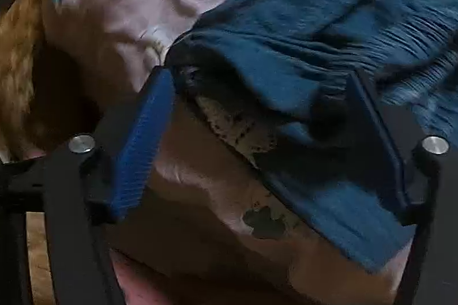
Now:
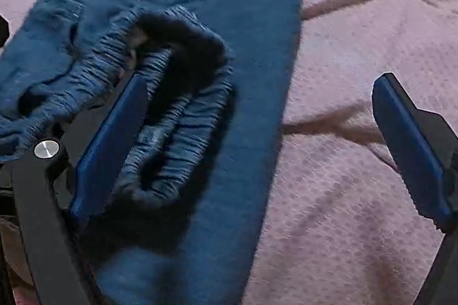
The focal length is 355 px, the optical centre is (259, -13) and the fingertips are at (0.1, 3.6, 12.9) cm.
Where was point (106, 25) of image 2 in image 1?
[409, 5]
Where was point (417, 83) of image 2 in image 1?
out of view
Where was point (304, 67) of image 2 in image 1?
out of view
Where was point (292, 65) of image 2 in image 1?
out of view
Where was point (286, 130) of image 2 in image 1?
out of view
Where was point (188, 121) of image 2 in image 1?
[443, 104]
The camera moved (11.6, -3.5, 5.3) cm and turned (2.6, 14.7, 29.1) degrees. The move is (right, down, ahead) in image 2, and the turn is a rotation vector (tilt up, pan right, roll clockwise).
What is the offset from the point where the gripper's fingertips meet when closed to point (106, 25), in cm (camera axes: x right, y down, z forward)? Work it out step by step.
Match in image 1: (409, 5)
Lens distortion: too large to triangulate
Depth by eye: about 17.4 cm
Right of the camera: about -8.1 cm
Down from the camera: about 2.0 cm
From the fingertips = (right, down, depth) - fingertips = (-8.1, 2.0, 17.4) - (0.1, 3.6, 12.9) = (-8.2, -1.6, 4.5) cm
If I closed now, would that point be between the fingertips? no
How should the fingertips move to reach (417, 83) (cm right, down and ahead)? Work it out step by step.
Match in image 1: out of view, so can't triangulate
Depth by eye: about 17.3 cm
Right of the camera: about 8.6 cm
Down from the camera: about 5.2 cm
From the fingertips = (right, down, depth) - fingertips = (8.6, 5.2, 17.3) - (0.1, 3.6, 12.9) = (8.5, 1.6, 4.4) cm
If I closed now, would that point be between the fingertips? no
